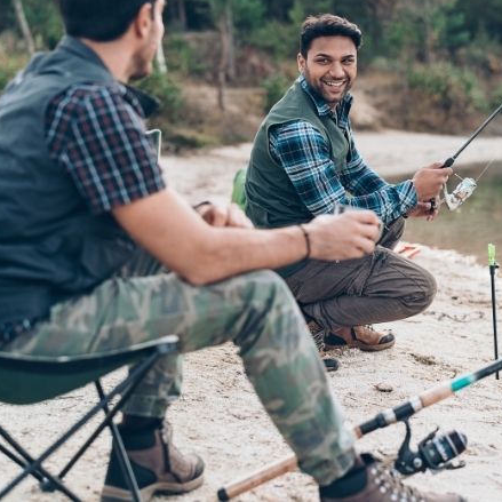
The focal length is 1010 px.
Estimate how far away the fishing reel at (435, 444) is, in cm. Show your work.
Edge pixels: (399, 448), (466, 447)
Physical size ≈ 17.6 cm
Apparent size = √((466 - 399)² + (448 - 447)²) = 67 px
Depth = focal length · physical size / apparent size = 1010 · 17.6 / 67 = 265.3 cm
